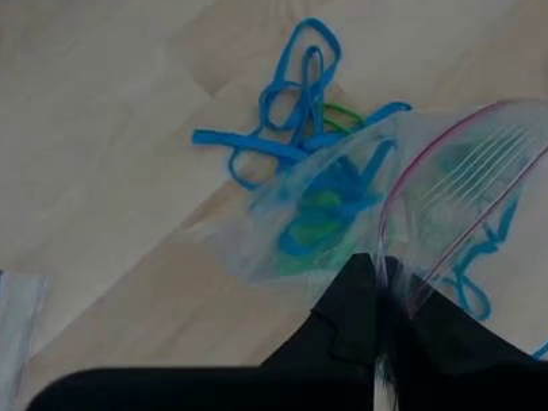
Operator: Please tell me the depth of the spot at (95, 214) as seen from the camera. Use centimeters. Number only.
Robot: 25.8
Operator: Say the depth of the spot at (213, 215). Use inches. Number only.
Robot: 10.5
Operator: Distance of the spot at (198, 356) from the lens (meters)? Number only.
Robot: 0.265
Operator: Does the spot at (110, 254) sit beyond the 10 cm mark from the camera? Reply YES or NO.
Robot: YES
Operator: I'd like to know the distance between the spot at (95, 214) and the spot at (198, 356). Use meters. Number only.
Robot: 0.100
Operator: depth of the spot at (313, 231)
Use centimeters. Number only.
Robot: 27.2
